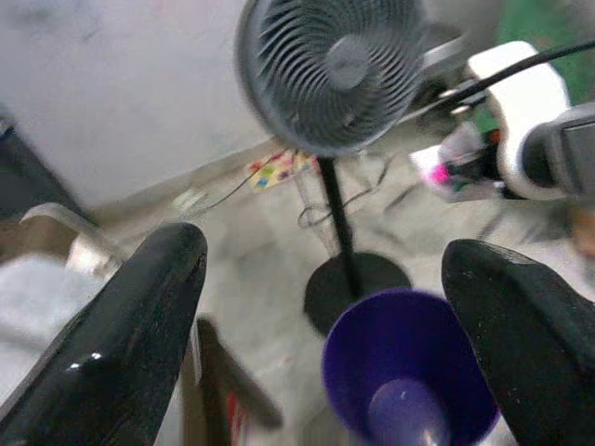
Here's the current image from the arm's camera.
How far is the point at (417, 420) from where the picture was taken, in millimeters? -> 775
Tell me the distance from the viewpoint to the point at (71, 265). Answer in millimeters. -> 321
Which is the closer of the two, the point at (266, 376) or the point at (169, 210)? -> point at (266, 376)
Can you tell how much farther the camera is from the point at (294, 166) than from the point at (363, 38), in millimeters? -> 951
What distance separates the point at (125, 397) from the camera, in millimeters? -> 60
